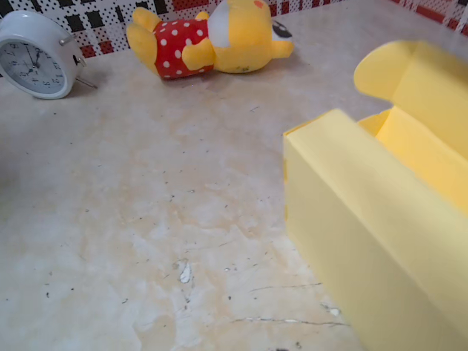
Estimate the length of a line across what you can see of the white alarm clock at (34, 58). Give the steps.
Real span ~ 9.3 cm
Edges: (17, 88), (55, 22)
Span in the image = sqrt((55 - 17)**2 + (88 - 22)**2) = 76 px
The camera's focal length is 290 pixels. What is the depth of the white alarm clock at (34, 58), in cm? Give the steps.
Depth = focal length * real span / span in the image = 290 * 9.3 / 76 = 35.5 cm
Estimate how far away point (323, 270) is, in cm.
20.6
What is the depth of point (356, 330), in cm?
19.5
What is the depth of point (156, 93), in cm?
38.8
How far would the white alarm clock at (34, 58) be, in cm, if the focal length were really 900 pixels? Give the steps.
Depth = focal length * real span / span in the image = 900 * 9.3 / 76 = 110.1 cm
